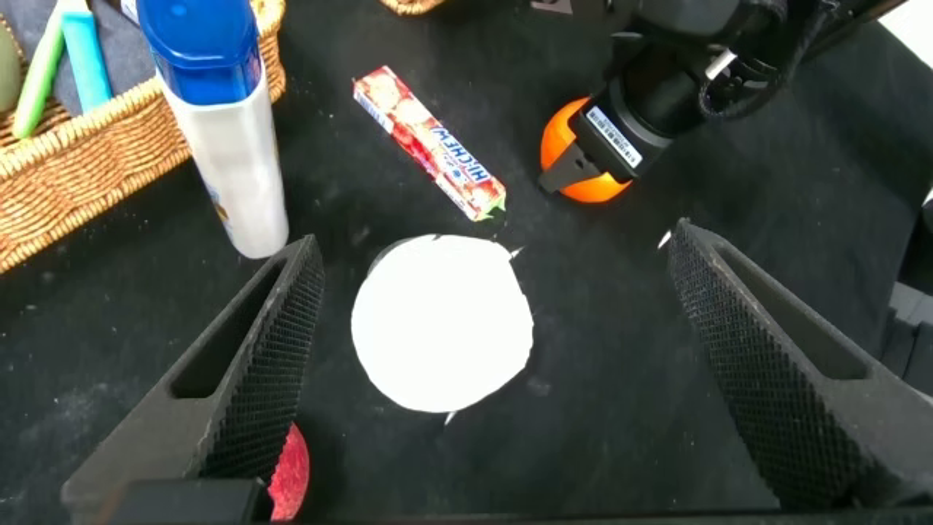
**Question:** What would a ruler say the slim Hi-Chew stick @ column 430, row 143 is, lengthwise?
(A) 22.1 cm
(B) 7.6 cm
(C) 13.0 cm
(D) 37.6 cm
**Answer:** C

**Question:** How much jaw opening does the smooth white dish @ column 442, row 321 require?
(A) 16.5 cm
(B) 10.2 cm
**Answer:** B

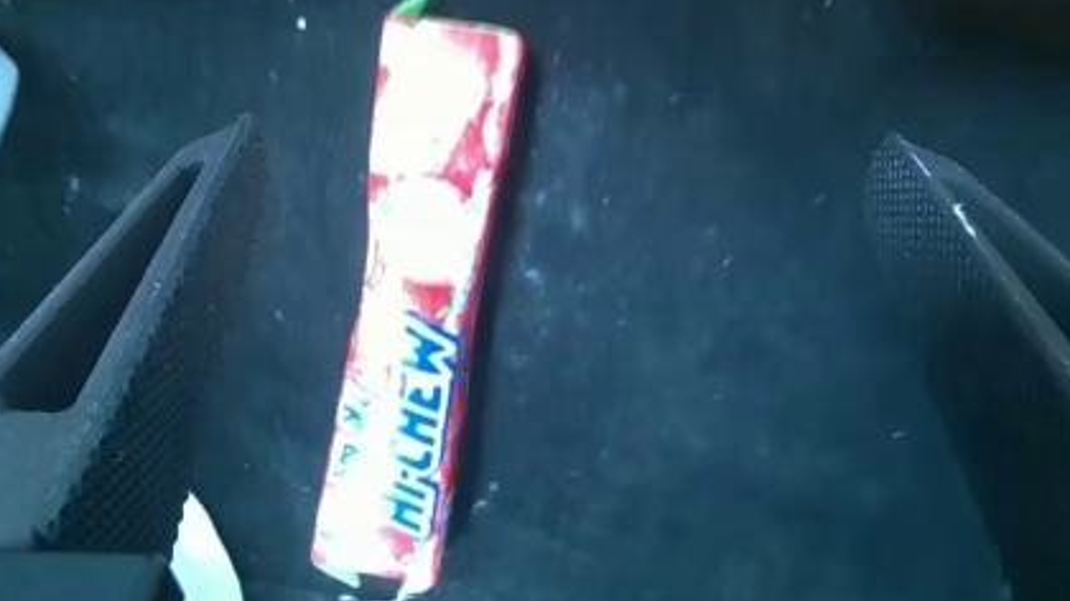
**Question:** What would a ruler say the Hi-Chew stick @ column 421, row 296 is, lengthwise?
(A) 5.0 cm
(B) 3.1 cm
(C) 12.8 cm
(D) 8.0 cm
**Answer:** C

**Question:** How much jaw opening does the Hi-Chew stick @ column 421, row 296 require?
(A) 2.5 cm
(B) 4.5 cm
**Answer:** A

